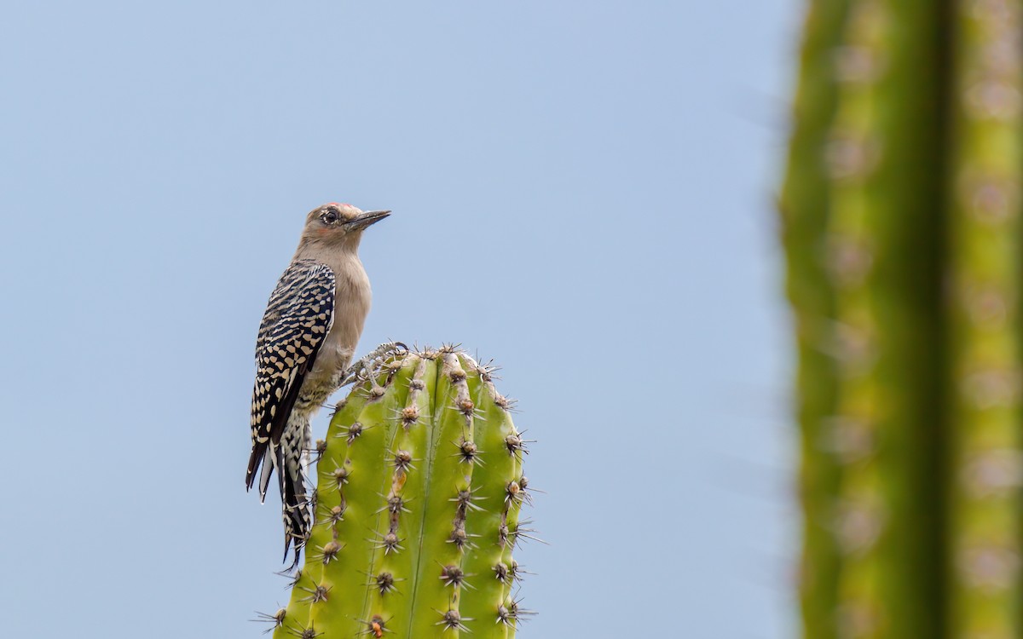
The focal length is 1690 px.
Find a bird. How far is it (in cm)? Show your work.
Location: (307, 353)
Opposite edges: (286, 558), (341, 205)
Size in the image = √((341 − 286)² + (558 − 205)²) = 357 px
True size ≈ 20.5 cm
Distance = focal length × true size ÷ size in the image = 1690 × 20.5 ÷ 357 = 97.0 cm
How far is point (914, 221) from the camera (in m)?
0.46
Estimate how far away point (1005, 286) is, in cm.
44.9
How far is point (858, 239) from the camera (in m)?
0.46
